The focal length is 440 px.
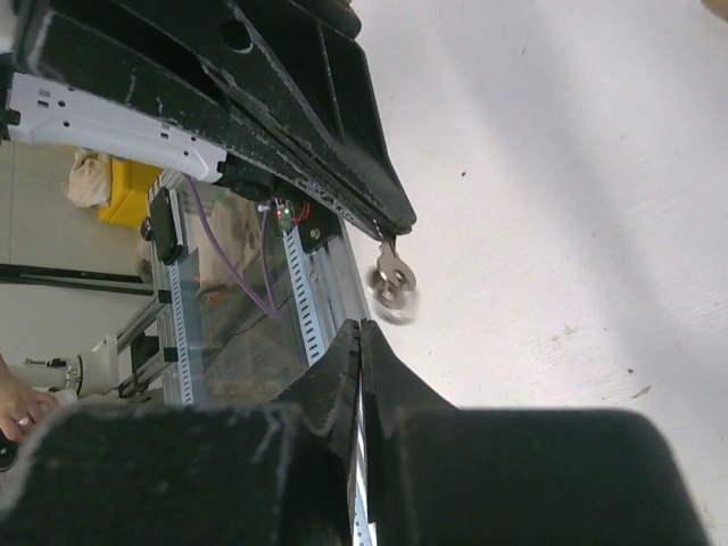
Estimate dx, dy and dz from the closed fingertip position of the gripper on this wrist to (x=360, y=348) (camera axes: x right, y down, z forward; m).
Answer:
(0.000, 0.001, -0.035)

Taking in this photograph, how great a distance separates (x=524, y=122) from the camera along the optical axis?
1.352ft

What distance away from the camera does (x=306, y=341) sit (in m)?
0.603

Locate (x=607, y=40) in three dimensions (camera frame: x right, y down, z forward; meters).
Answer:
(0.204, -0.198, 0.368)

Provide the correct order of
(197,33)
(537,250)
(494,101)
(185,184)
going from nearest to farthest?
1. (197,33)
2. (537,250)
3. (494,101)
4. (185,184)

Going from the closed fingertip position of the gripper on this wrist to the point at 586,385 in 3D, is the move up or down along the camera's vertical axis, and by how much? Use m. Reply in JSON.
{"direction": "down", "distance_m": 0.070}

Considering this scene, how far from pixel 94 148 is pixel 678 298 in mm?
536

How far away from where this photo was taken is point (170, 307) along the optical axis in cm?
90.4

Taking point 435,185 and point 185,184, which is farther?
point 185,184

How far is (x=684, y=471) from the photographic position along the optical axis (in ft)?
1.002

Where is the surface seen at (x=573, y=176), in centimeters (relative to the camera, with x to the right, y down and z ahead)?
(17.8, -8.5, 37.7)

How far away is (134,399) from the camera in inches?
37.69

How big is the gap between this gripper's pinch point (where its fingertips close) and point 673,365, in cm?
28.2

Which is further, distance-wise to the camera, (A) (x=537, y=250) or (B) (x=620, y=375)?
(A) (x=537, y=250)

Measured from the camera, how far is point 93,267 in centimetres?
248.2

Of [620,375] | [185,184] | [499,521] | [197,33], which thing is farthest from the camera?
[185,184]

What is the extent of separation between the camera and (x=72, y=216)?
2.528 m

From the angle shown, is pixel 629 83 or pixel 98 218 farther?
pixel 98 218

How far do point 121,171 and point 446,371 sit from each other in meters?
2.638

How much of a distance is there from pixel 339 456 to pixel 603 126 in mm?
402

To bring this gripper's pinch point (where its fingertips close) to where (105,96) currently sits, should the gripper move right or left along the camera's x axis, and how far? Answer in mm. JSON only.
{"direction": "left", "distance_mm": 77}

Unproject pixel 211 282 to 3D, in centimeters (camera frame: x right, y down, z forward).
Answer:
(-31.5, 1.3, 89.9)

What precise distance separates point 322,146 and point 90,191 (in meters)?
2.867

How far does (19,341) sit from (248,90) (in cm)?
257.2

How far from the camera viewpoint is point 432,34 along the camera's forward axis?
0.498 meters

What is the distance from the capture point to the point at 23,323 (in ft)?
7.021

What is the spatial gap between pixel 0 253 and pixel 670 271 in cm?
279.9
